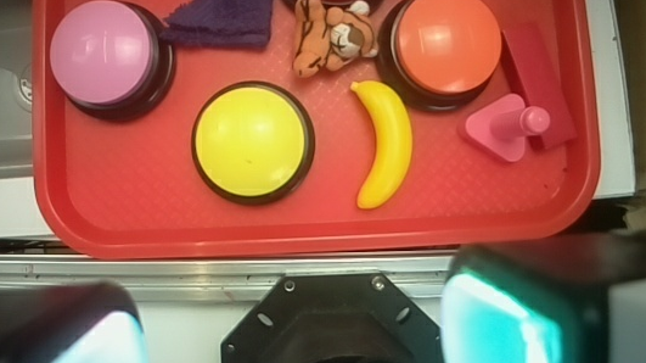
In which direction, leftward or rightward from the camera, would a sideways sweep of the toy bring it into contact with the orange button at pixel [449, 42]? rightward
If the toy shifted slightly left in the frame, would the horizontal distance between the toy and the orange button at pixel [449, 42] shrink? no
